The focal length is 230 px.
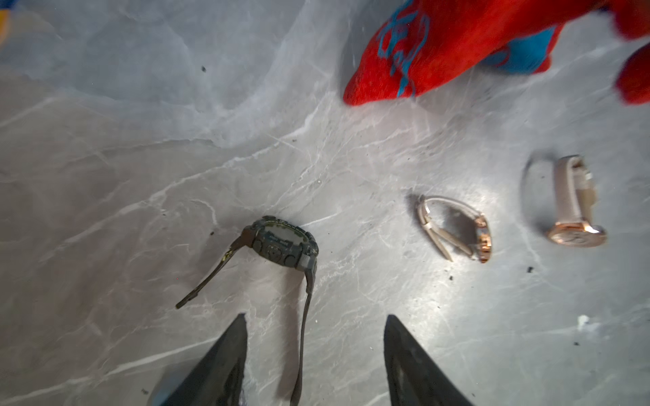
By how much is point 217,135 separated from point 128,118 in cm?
8.5

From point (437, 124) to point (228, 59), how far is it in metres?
0.196

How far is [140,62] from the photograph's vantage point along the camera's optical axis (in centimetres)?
21.0

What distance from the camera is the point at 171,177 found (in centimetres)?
20.7

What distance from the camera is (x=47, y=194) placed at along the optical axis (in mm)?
211

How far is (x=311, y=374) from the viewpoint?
0.201 metres

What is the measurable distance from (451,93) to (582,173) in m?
0.121

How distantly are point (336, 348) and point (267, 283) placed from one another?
81 millimetres

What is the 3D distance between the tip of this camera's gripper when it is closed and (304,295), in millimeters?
111

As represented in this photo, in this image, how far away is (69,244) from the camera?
0.209 metres

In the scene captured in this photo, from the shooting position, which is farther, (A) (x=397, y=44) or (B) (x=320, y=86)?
(B) (x=320, y=86)

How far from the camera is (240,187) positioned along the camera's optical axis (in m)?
0.205

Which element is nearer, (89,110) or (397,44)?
(397,44)

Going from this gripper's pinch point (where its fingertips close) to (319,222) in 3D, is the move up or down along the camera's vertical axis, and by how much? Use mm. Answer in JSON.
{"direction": "up", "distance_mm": 31}

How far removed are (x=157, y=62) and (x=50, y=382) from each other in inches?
11.49

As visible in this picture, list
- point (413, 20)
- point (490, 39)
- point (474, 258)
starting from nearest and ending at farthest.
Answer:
point (490, 39), point (413, 20), point (474, 258)

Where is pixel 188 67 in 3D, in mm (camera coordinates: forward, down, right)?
(209, -113, -119)

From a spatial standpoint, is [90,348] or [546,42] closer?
[546,42]

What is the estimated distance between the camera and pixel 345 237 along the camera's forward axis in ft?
0.662

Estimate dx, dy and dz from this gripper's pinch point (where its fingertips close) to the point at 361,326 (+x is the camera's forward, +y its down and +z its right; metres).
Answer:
(0.105, 0.054, 0.038)

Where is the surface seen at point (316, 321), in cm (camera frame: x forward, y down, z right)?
(20.1, 10.1, -0.1)

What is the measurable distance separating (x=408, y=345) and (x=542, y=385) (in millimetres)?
227

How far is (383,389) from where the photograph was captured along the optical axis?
0.199 meters

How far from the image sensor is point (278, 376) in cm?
20.1

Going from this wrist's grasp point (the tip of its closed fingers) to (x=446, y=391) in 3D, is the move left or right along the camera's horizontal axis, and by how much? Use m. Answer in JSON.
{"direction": "right", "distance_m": 0.034}

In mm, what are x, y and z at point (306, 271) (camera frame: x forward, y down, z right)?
(176, 52, -9)

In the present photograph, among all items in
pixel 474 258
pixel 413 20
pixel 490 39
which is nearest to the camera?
pixel 490 39
